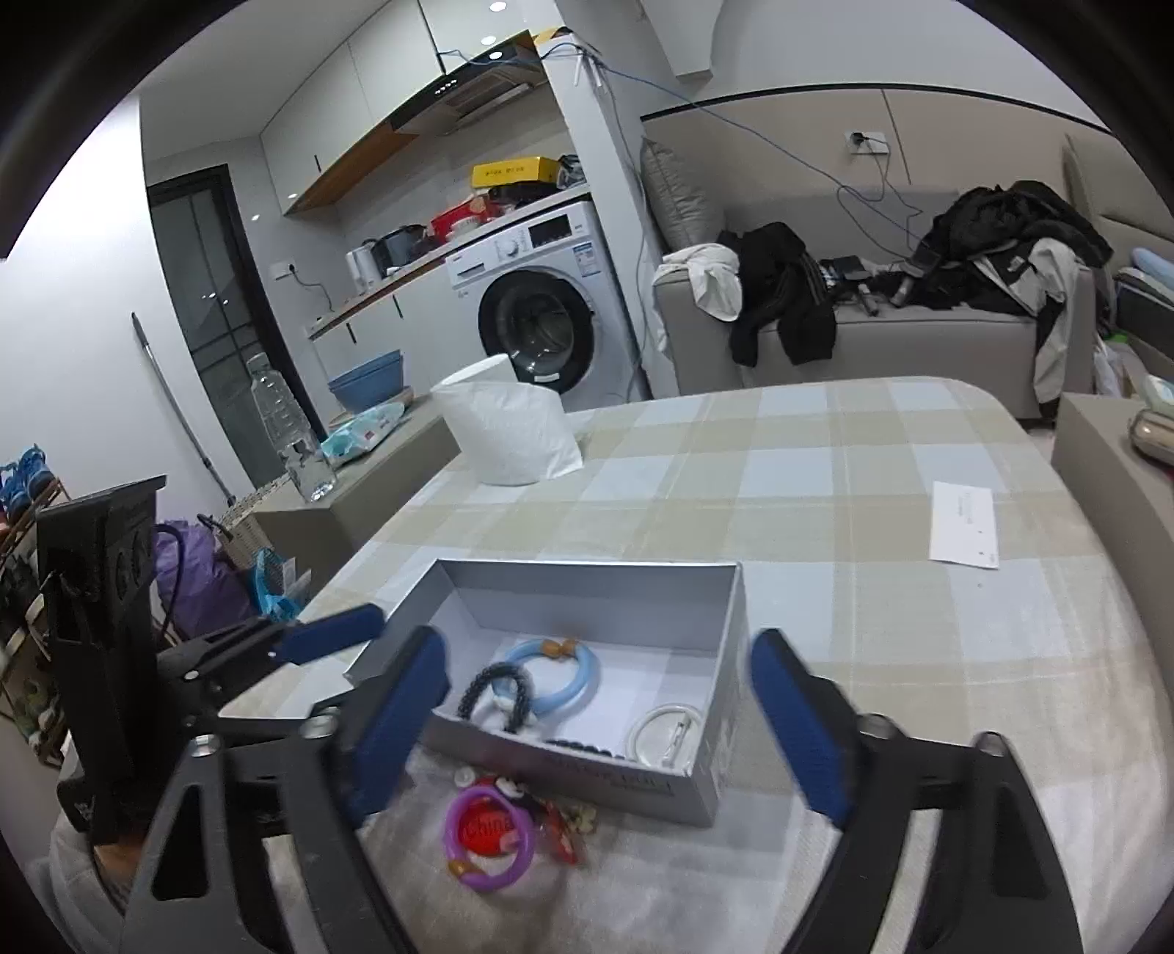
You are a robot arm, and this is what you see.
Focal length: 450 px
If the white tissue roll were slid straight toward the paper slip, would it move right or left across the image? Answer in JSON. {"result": "right"}
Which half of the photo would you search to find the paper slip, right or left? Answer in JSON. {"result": "right"}
